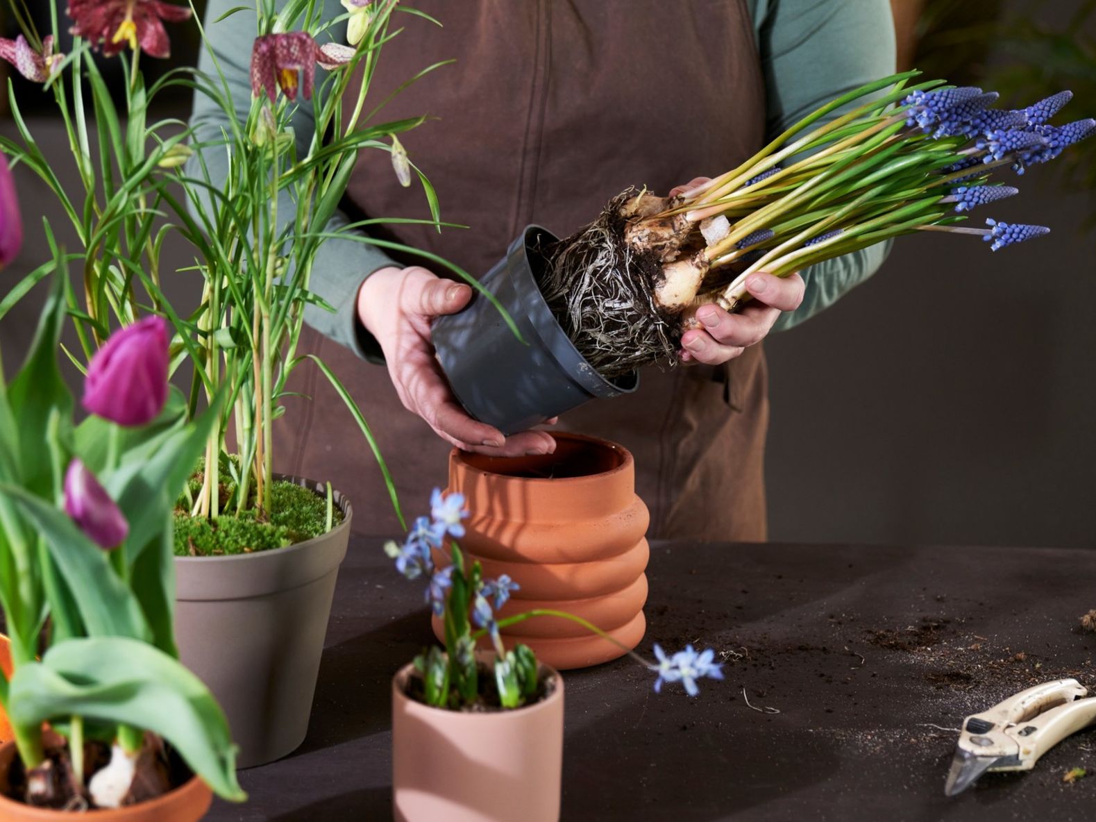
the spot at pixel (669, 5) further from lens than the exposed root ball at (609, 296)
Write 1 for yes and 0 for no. 1
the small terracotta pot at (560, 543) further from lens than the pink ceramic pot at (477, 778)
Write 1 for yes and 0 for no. 1
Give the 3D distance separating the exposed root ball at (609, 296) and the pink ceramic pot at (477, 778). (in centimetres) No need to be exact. 37
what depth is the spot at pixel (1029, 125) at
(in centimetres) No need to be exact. 104
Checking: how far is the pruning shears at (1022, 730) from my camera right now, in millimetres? 1048
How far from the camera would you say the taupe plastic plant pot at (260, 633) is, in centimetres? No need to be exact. 104
